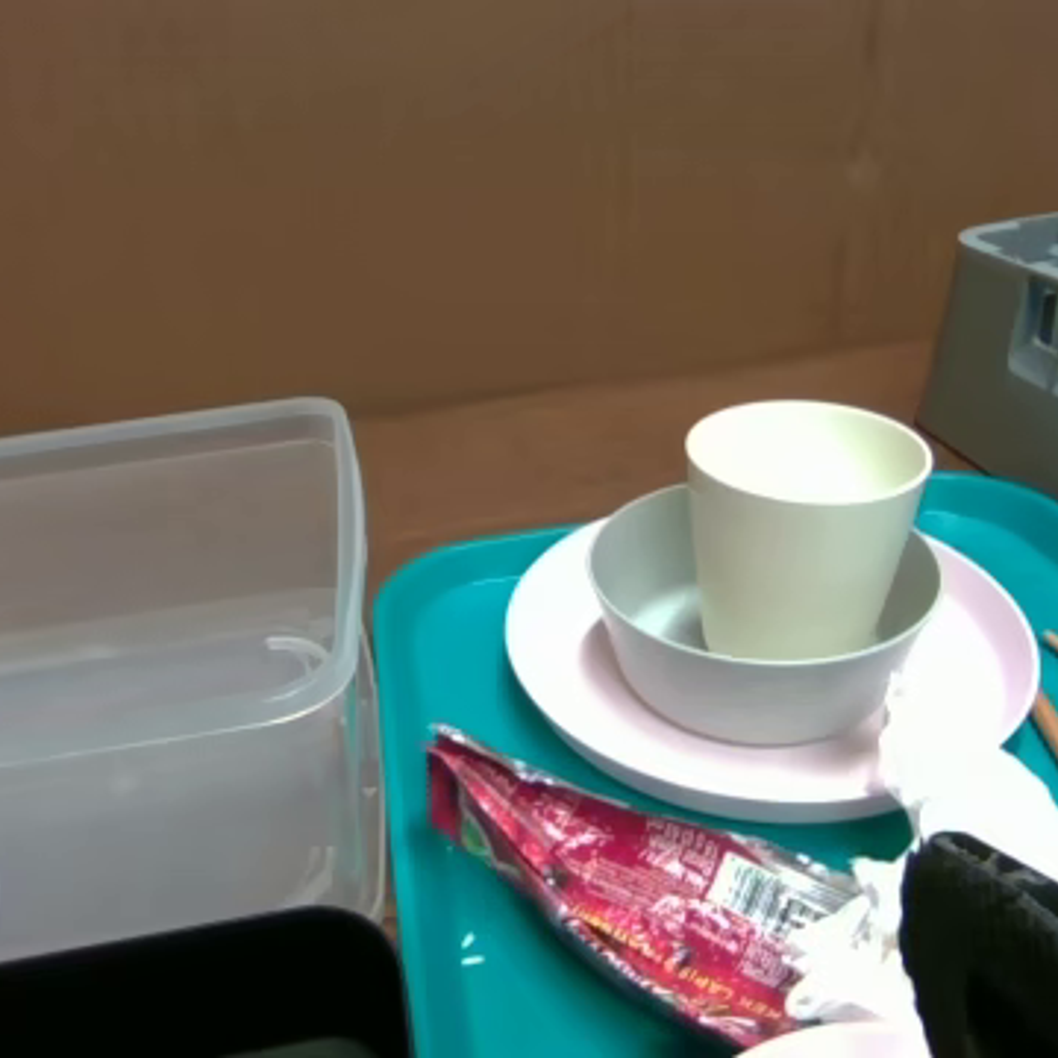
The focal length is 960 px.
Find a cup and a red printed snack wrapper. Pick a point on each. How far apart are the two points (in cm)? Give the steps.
Cup: pixel (812, 468), depth ≈ 33.0 cm
Red printed snack wrapper: pixel (680, 897), depth ≈ 25.9 cm
Offset across the image ≈ 13.7 cm
Depth offset = 33.0 - 25.9 = 7.1 cm
Straight-line distance = sqrt(offset across the image^2 + depth offset^2) = sqrt(13.7^2 + 7.1^2) = 15.4 cm
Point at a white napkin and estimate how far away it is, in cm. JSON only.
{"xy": [968, 792], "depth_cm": 26.2}
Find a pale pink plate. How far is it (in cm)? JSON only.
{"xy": [968, 677], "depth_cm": 33.2}
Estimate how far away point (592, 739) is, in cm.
31.6
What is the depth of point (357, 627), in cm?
24.2
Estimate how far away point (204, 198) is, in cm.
54.5
